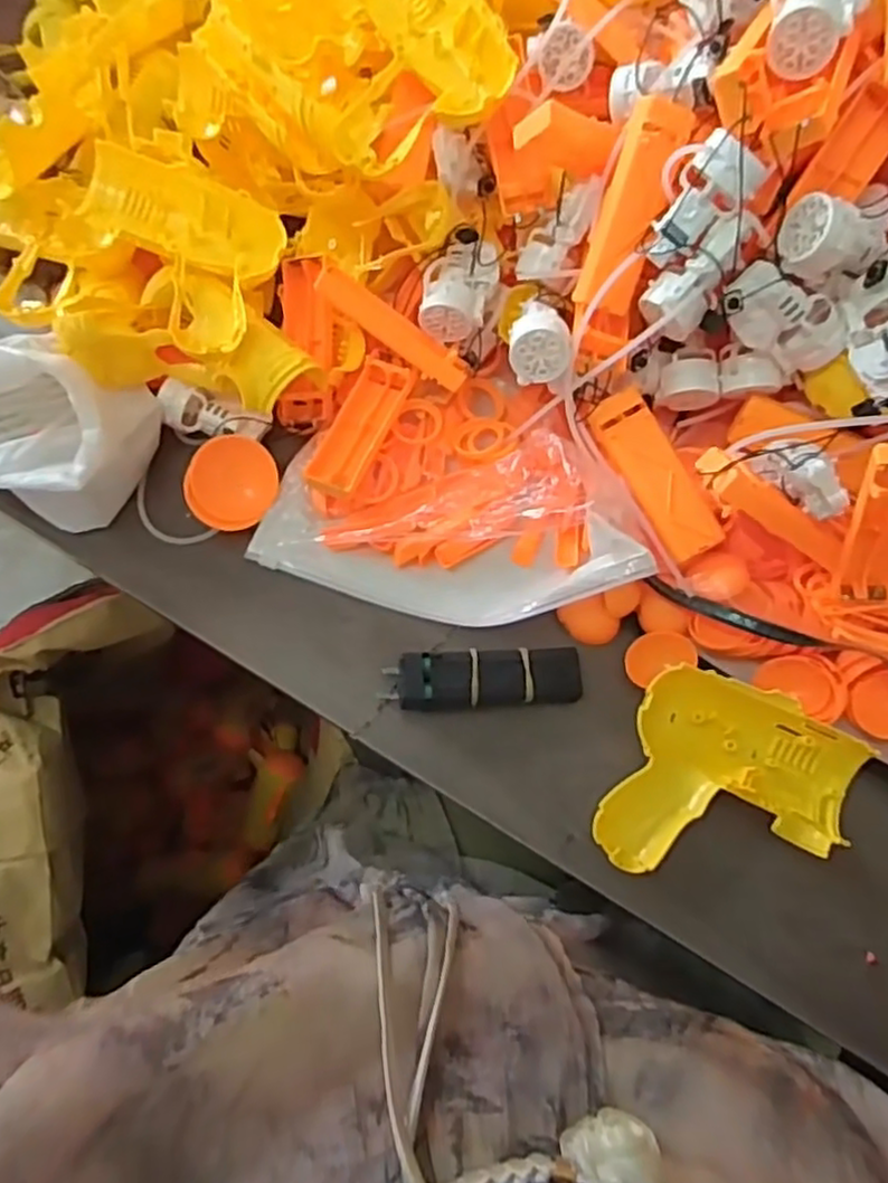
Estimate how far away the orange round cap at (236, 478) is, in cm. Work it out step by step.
Edge pixels: (231, 435), (231, 533)
Physical size ≈ 6.4 cm
Apparent size = 533 - 435 = 98 px
Focal length ≈ 770 px
Distance from the camera = focal length · physical size / apparent size = 770 · 6.4 / 98 = 50.3 cm
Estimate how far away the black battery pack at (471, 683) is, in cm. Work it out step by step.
Edge pixels: (391, 684), (581, 673)
Physical size ≈ 11.6 cm
Apparent size = √((581 - 391)² + (684 - 673)²) = 190 px
Distance from the camera = focal length · physical size / apparent size = 770 · 11.6 / 190 = 47.0 cm
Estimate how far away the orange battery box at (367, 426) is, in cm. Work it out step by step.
Edge pixels: (394, 364), (322, 492)
Physical size ≈ 9.7 cm
Apparent size = √((394 - 322)² + (492 - 364)²) = 147 px
Distance from the camera = focal length · physical size / apparent size = 770 · 9.7 / 147 = 50.8 cm
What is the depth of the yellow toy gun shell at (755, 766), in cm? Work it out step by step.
Edge pixels: (603, 796), (846, 796)
Physical size ≈ 13.9 cm
Apparent size = 846 - 603 = 243 px
Distance from the camera = focal length · physical size / apparent size = 770 · 13.9 / 243 = 44.0 cm
